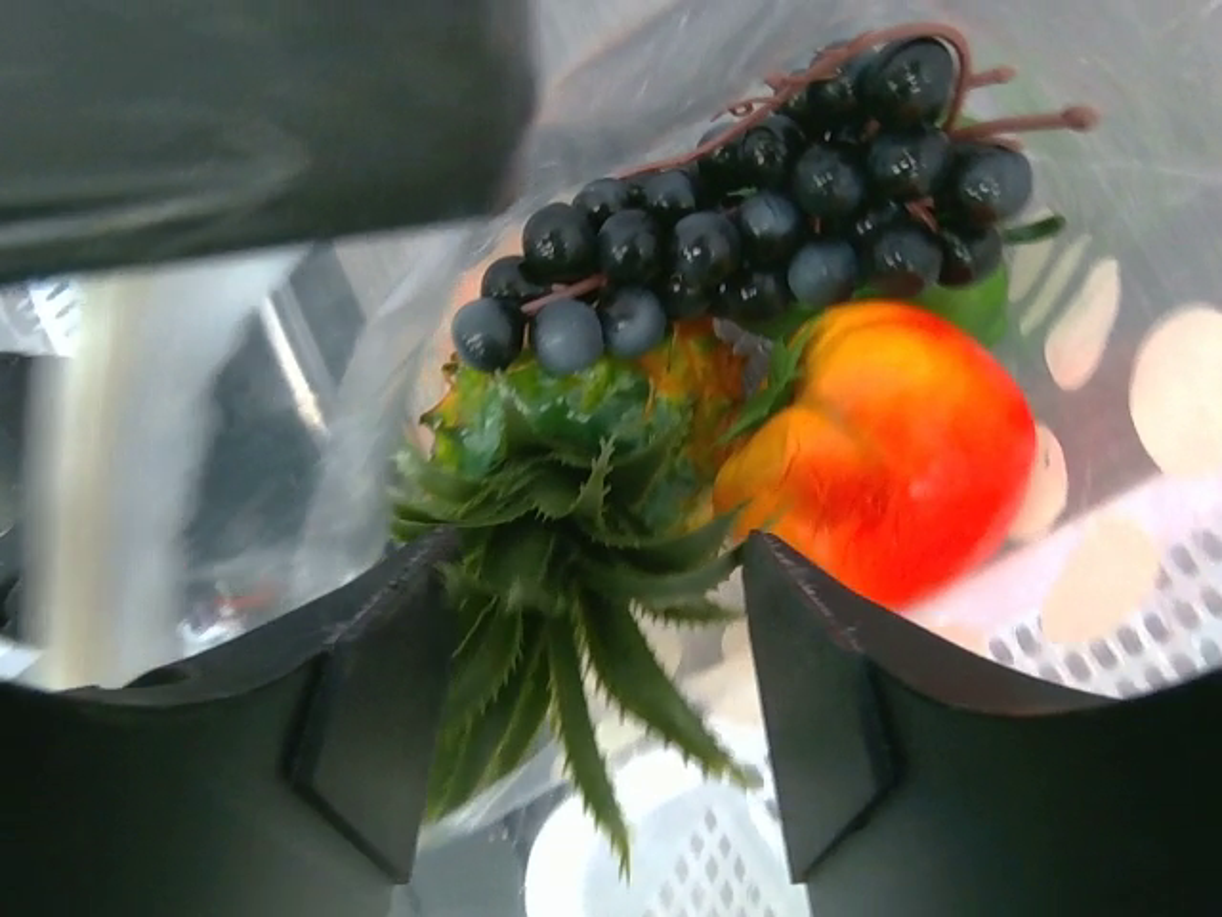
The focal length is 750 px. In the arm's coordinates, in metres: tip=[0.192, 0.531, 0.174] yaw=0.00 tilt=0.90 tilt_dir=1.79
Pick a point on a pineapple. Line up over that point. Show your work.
Pineapple: at (569, 478)
Where the gripper would land: (625, 537)
Error right in the picture ≈ -0.014 m
Error up in the picture ≈ 0.012 m
Picture right, in the arm's axes = (cos(yaw), sin(yaw)) = (cos(0.00), sin(0.00)) = (1.000, 0.000)
Picture up, in the arm's axes = (-sin(yaw), cos(yaw)) = (0.000, 1.000)
Move = error right × picture right + error up × picture up = -0.014 × (1.000, 0.000) + 0.012 × (0.000, 1.000) = (-0.014, 0.012) m
Target = tip + move = (0.192, 0.531) + (-0.014, 0.012) = (0.178, 0.543) m
Distance to move = √((-0.014)² + 0.012²) = 0.018 m
Lined up before the move (within 0.02 m)? 0.018 < 0.02, so yes
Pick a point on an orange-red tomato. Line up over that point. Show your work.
Orange-red tomato: at (892, 469)
Where the gripper would land: (625, 537)
Error right in the picture ≈ 0.057 m
Error up in the picture ≈ 0.015 m
Picture right, in the arm's axes = (cos(yaw), sin(yaw)) = (cos(0.00), sin(0.00)) = (1.000, 0.000)
Picture up, in the arm's axes = (-sin(yaw), cos(yaw)) = (0.000, 1.000)
Move = error right × picture right + error up × picture up = 0.057 × (1.000, 0.000) + 0.015 × (0.000, 1.000) = (0.057, 0.015) m
Target = tip + move = (0.192, 0.531) + (0.057, 0.015) = (0.249, 0.546) m
Distance to move = √(0.057² + 0.015²) = 0.059 m
Lined up before the move (within 0.02 m)? 0.059 ≥ 0.02, so no
